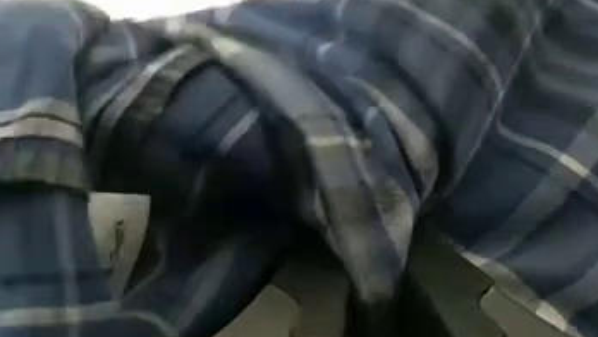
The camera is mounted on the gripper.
<question>Estimate depth: pixel (x=347, y=313).</question>
<answer>About 2.7 inches.</answer>
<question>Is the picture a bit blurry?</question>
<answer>Yes, it's rather blurry.</answer>
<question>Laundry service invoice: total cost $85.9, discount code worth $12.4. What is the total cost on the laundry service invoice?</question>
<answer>$85.9</answer>
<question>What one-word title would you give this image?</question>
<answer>Plaid</answer>
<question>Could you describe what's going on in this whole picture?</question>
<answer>A blue and grey plaid cloth with pale stripes fills most of the view, bunched into folds and somewhat blurry. Parts of what look like dark gripper fingers show at the bottom, and a small pale patch with a dark mark on it sits at the lower left.</answer>
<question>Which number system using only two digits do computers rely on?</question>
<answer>Binary</answer>
